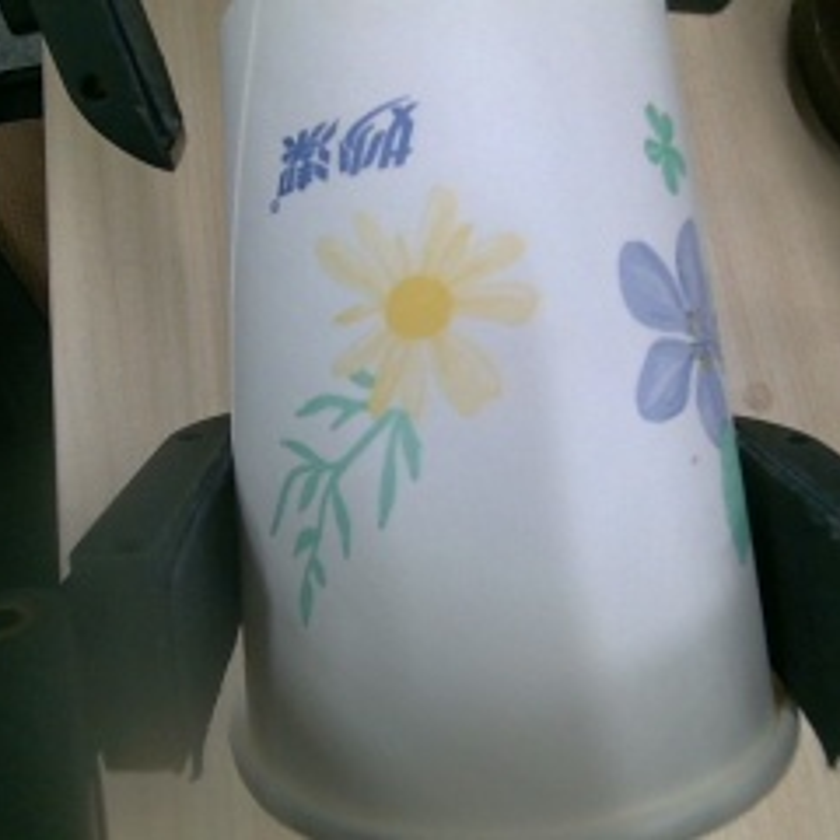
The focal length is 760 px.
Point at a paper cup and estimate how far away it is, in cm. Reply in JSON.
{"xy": [512, 677], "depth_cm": 5.6}
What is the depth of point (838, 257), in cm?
16.5
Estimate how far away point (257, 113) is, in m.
0.07
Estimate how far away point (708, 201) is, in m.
0.17
